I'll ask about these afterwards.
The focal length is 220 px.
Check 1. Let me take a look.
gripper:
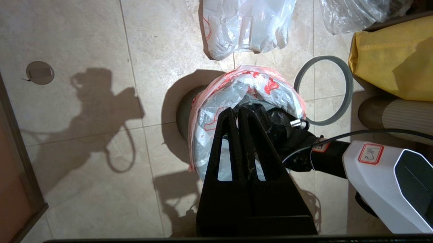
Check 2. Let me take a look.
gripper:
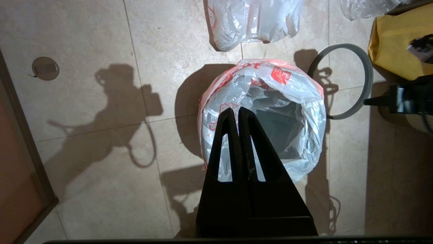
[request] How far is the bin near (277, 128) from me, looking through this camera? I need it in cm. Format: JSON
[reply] {"value_cm": 52.1}
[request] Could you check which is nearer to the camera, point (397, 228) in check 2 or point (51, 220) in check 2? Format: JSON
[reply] {"value": "point (51, 220) in check 2"}
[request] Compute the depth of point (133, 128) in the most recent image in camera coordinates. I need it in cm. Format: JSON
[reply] {"value_cm": 65.9}
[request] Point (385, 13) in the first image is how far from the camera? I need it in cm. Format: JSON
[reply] {"value_cm": 68.8}
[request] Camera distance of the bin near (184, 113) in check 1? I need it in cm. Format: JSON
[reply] {"value_cm": 66.6}
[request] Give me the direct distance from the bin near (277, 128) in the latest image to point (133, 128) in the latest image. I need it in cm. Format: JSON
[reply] {"value_cm": 41.6}
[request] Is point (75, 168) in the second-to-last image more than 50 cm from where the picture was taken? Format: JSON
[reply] {"value": true}
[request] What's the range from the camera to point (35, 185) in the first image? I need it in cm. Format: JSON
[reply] {"value_cm": 62.9}
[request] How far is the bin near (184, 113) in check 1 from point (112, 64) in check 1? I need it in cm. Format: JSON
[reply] {"value_cm": 24.4}
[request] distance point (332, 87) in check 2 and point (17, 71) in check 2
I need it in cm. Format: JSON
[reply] {"value_cm": 92.7}
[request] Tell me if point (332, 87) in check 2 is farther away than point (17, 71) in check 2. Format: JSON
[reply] {"value": true}
